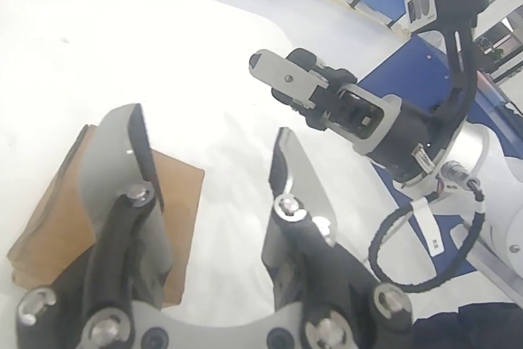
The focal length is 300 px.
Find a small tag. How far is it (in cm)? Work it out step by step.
Location: (422, 213)
Endpoints: (417, 200), (439, 254)
Size in pixels = √((439 - 417)² + (254 - 200)²) = 58 px
True size ≈ 3.6 cm
Depth = focal length · true size / size in pixels = 300 · 3.6 / 58 = 18.6 cm
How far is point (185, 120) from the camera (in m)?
0.35
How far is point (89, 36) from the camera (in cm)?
33.9
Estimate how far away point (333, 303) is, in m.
0.07
